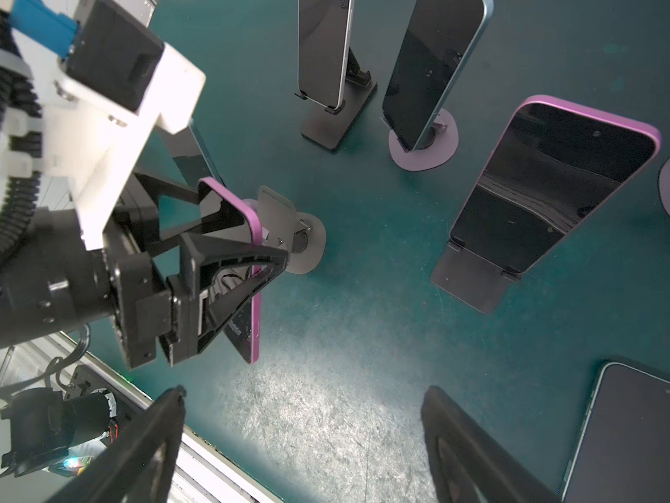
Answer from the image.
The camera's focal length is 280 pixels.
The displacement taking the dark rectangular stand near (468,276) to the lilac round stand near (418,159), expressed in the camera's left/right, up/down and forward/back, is 35 mm to the left, 136 mm up and 52 mm forward.
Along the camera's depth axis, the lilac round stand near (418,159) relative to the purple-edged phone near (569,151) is farther.
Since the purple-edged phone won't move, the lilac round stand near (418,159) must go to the right in the image to meet it.
